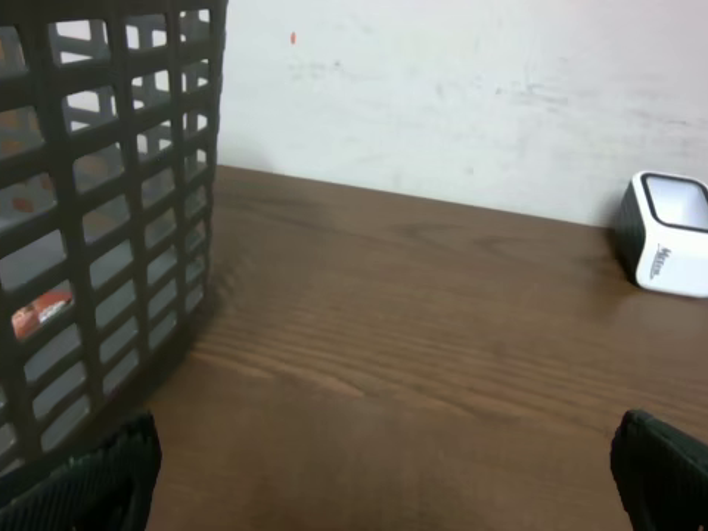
Camera-to-spot at pixel column 201, row 174 range? Reply in plain English.
Answer:
Looks like 26.3 cm.
I need to know if the spot at pixel column 525, row 348 is closer than 28 cm to the camera. Reply YES or NO.
Answer:
NO
does the spot at pixel column 227, row 193 exceed 100 cm in distance from the camera
Reply YES or NO.
Answer:
NO
how far away is the spot at pixel column 93, row 247 from the camera in this shot
Reply in plain English.
Answer:
The spot at pixel column 93, row 247 sits about 19.4 cm away.
Work out how far the spot at pixel column 53, row 123 is from the camera's viewpoint. Reply in plain English.
Answer:
16.2 cm from the camera.
